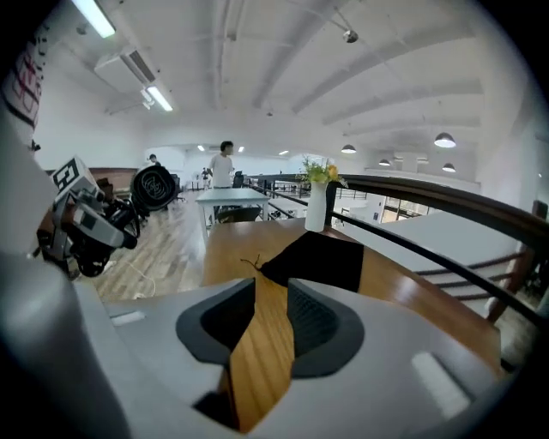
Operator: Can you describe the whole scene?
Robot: A gripper with dark finger pads reaches over a wooden table that holds a flat black item with a cord and a white vase of flowers. A dark railing runs along the right, and some robotic-looking equipment is on the left. Further back, a person in a light top stands near a pale table in a bright room with a white ceiling and hanging lamps.
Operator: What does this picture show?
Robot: It shows a gripper's view of a wooden table with a black item and a white vase of flowers on it, beside a railing in a large white room.
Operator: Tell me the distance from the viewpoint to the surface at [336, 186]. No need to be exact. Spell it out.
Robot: three feet
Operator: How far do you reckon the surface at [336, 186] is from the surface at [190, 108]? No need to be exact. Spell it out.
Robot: eighteen feet
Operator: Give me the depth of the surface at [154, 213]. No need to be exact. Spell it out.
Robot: eleven feet
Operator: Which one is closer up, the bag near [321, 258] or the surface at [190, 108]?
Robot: the bag near [321, 258]
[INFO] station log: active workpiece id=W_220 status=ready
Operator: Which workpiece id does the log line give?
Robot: The workpiece id is W_220.
